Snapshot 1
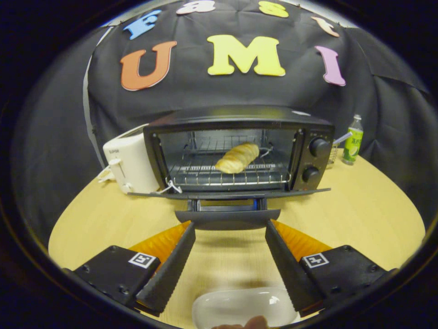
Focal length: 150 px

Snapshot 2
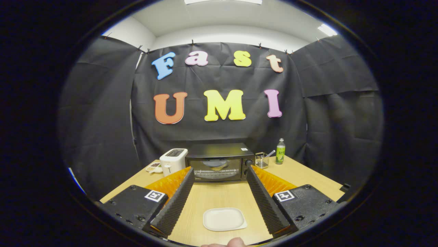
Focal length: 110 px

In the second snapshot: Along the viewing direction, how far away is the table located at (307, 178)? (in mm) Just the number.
412

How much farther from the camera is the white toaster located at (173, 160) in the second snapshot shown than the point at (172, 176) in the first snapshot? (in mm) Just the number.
203

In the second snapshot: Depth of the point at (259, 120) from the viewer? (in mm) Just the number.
944

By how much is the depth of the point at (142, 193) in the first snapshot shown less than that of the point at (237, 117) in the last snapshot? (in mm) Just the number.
615

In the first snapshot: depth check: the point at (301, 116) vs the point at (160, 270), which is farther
point at (301, 116)

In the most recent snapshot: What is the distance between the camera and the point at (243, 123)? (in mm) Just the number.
942

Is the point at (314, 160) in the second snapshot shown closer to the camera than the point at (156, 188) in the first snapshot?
nope

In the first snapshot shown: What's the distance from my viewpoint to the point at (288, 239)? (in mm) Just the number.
96

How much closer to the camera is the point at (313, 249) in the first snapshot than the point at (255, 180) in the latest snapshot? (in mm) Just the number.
36

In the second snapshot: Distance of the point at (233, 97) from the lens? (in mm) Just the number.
949

